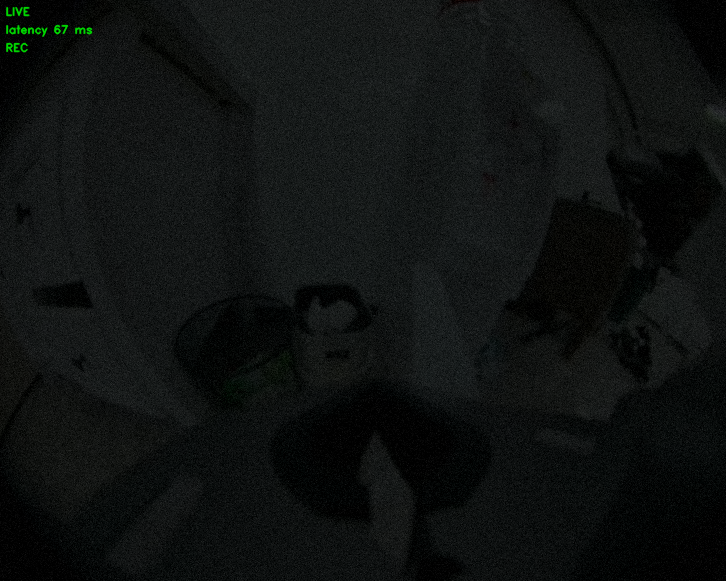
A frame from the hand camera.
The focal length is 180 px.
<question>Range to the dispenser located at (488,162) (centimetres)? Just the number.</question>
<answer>24.3</answer>
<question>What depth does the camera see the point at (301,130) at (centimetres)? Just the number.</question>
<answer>39.6</answer>
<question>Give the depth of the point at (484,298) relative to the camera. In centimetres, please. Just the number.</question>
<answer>44.7</answer>
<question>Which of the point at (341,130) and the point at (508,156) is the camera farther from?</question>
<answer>point at (341,130)</answer>
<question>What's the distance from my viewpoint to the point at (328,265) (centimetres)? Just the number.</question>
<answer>59.6</answer>
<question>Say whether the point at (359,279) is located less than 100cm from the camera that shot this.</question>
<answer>Yes.</answer>
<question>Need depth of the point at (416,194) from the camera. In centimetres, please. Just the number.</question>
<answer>35.1</answer>
